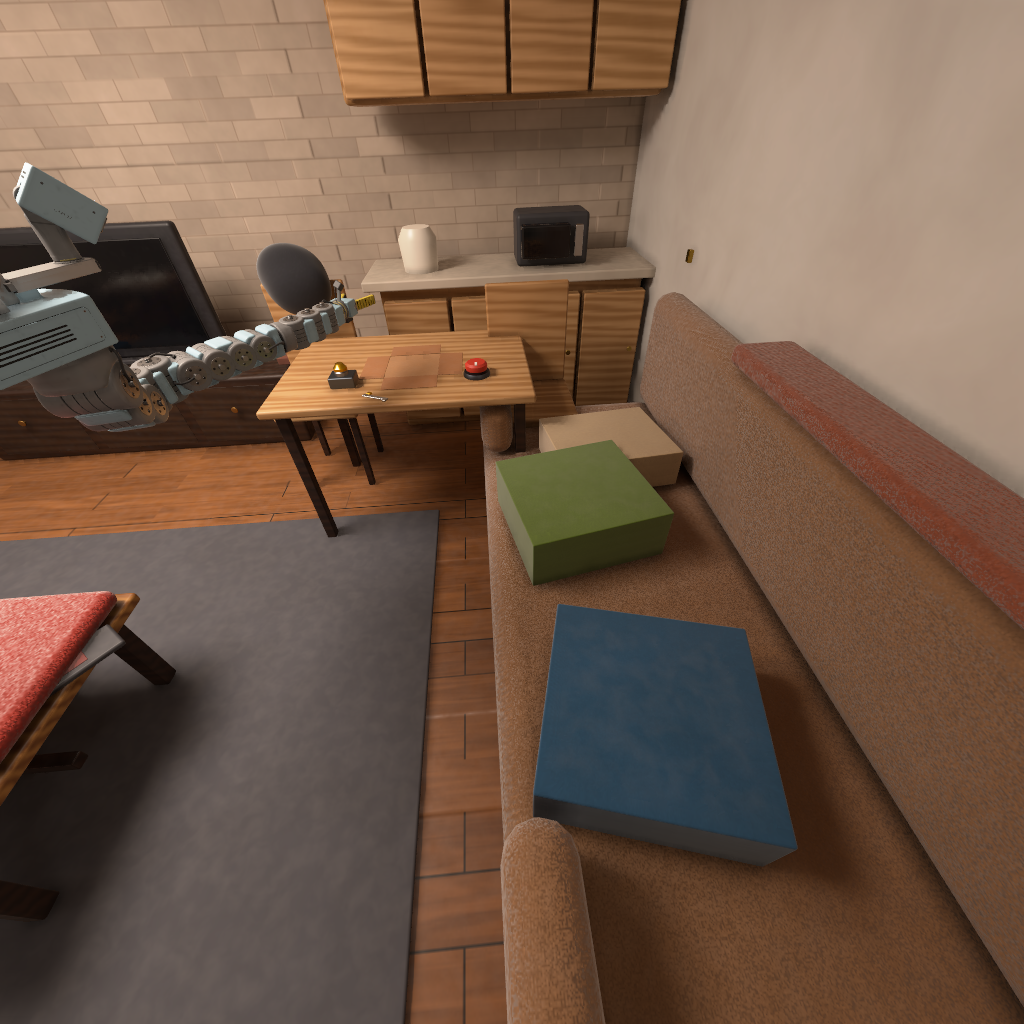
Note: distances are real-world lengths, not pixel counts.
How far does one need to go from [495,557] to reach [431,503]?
940 millimetres

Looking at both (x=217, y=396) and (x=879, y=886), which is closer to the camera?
(x=879, y=886)

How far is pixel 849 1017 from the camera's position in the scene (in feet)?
2.214

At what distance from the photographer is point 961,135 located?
2.691ft

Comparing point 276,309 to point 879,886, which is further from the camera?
point 276,309

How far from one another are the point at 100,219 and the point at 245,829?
59.28 inches

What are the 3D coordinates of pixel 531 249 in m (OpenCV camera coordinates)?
(0.101, -1.355, 2.225)

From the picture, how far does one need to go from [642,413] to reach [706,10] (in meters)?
1.514

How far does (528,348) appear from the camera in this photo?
2.115 metres

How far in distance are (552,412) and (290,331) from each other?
1101 millimetres

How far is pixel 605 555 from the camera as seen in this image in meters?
1.312

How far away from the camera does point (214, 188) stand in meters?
2.349

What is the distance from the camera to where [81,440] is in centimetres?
262.1

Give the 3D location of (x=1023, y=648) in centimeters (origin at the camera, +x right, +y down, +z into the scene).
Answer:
(73.9, 19.7, 62.3)

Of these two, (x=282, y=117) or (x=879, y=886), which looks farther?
(x=282, y=117)

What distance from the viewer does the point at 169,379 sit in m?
1.126

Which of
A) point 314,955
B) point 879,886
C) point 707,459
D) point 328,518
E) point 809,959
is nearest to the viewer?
point 809,959

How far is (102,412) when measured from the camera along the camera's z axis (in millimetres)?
926

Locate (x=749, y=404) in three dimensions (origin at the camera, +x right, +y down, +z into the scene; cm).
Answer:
(67.1, -30.4, 121.8)

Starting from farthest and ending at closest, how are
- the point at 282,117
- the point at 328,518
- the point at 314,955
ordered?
the point at 282,117
the point at 328,518
the point at 314,955

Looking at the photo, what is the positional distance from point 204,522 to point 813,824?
8.642 ft

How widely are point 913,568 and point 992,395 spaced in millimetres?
363

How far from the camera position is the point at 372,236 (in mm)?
2553
